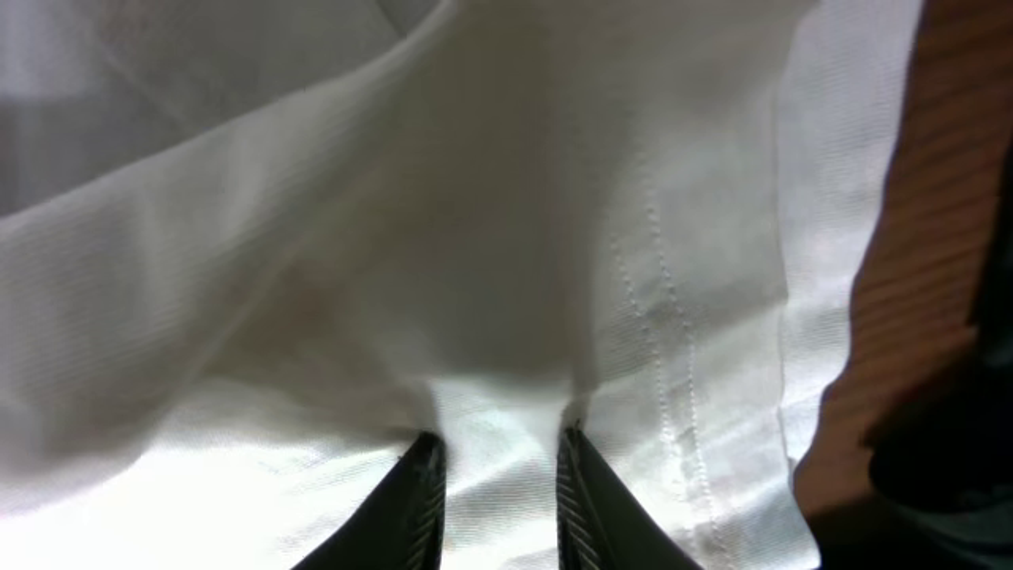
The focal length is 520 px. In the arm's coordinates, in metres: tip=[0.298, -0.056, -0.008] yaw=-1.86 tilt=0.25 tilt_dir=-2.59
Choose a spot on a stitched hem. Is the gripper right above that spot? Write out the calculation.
Stitched hem: at (665, 319)
Spot straight below the gripper: (496, 449)
Error right in the picture ≈ 0.028 m
Error up in the picture ≈ 0.028 m
Picture right, in the arm's axes = (cos(yaw), sin(yaw)) = (cos(-1.86), sin(-1.86)) = (-0.285, -0.958)
Picture up, in the arm's axes = (-sin(yaw), cos(yaw)) = (0.958, -0.285)
Move = error right * picture right + error up * picture up = 0.028 * (-0.285, -0.958) + 0.028 * (0.958, -0.285) = (0.019, -0.035) m
Goal = tip + move = (0.298, -0.056) + (0.019, -0.035) = (0.317, -0.091) m
Length of the move = sqrt(0.019^2 + (-0.035)^2) = 0.040 m
Lined up (within 0.02 m)? 0.040 >= 0.02, so no
